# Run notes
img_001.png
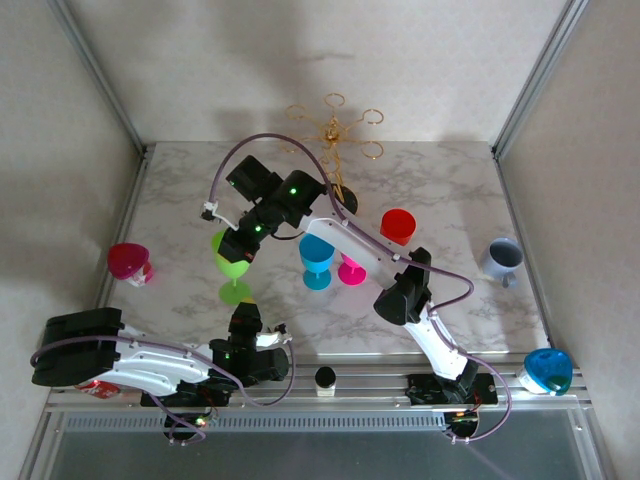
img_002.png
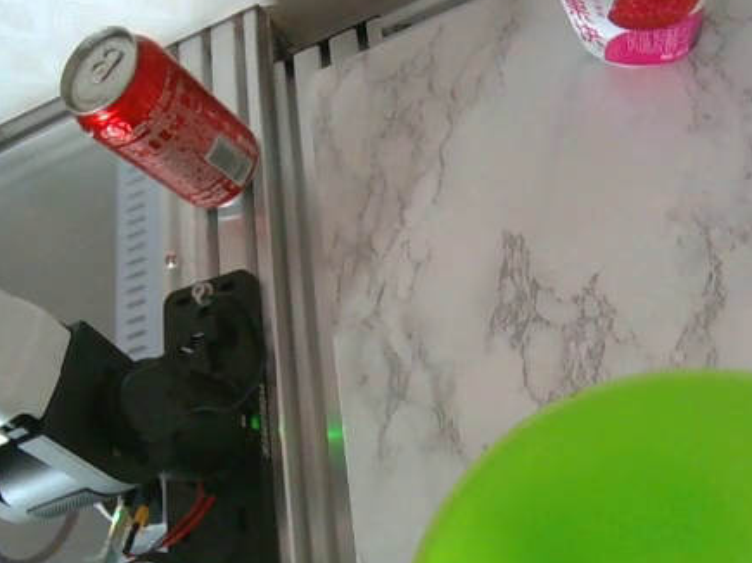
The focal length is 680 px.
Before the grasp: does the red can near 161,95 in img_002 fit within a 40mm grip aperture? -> no
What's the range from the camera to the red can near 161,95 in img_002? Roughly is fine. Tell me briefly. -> Roughly 372mm from the viewpoint.
